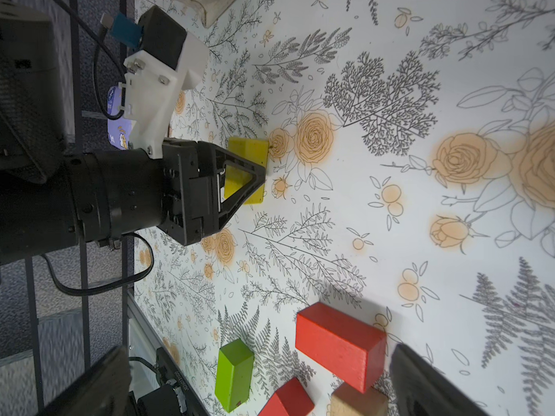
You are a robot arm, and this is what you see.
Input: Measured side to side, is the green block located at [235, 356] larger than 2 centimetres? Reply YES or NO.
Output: YES
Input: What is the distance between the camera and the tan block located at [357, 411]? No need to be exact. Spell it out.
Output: Eighteen centimetres
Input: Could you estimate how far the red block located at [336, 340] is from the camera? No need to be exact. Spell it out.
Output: Nineteen centimetres
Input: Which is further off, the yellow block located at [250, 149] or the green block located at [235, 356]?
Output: The green block
